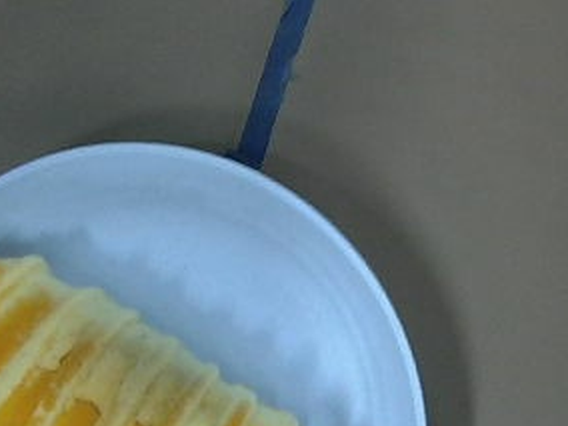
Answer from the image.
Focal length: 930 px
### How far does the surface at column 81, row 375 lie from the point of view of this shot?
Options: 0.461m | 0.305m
0.305m

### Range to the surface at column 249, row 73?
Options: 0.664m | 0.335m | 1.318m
0.335m

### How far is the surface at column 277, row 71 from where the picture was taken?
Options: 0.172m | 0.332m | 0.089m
0.332m

